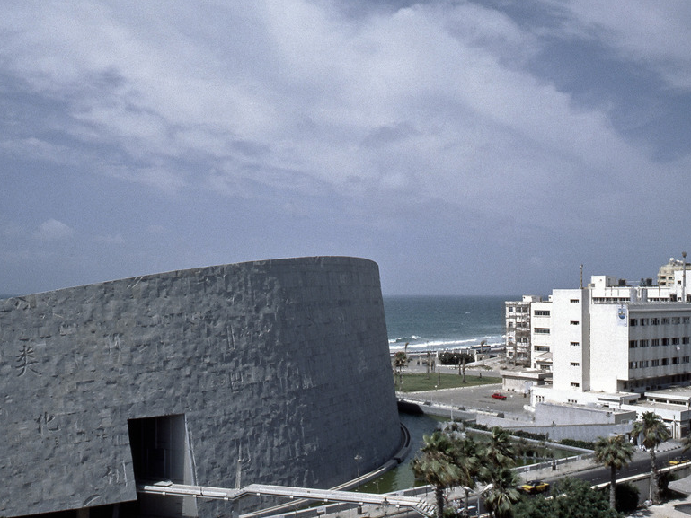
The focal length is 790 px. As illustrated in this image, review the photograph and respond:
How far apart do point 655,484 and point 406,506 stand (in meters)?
20.6

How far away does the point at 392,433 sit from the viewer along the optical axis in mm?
71379

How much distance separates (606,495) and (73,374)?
110 feet

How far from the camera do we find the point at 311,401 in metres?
56.6

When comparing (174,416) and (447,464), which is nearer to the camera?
(447,464)

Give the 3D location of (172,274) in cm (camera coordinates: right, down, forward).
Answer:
(-1082, 101, 4936)

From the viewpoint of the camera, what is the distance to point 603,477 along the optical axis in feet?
190

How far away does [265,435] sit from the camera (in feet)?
173

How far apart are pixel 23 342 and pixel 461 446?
24781 millimetres

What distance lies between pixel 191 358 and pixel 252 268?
24.0 ft

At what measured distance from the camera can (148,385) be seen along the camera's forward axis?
4822 centimetres

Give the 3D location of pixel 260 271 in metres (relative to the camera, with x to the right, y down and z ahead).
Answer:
(-5.84, 0.91, 53.70)

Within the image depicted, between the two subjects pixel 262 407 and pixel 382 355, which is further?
pixel 382 355

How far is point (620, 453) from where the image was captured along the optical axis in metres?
49.3

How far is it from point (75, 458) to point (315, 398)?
1771 centimetres

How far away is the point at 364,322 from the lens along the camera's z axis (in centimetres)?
6685

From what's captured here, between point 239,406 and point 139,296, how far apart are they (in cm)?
980

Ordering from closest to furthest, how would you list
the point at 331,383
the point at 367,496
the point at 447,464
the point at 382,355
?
the point at 447,464 → the point at 367,496 → the point at 331,383 → the point at 382,355

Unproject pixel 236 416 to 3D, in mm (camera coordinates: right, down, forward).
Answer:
(-7027, 10101, 51464)

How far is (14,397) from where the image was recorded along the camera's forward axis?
44120 mm

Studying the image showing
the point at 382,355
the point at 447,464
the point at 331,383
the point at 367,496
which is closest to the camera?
the point at 447,464

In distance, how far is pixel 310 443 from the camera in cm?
5595

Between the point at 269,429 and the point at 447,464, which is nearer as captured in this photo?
the point at 447,464
